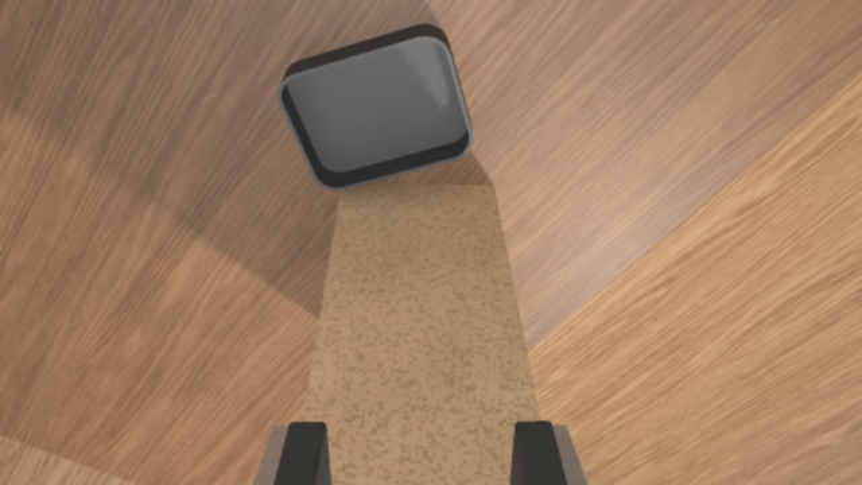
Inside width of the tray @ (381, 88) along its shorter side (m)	0.068
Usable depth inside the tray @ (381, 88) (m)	0.018
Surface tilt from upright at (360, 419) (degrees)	0
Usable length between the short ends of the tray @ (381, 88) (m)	0.089
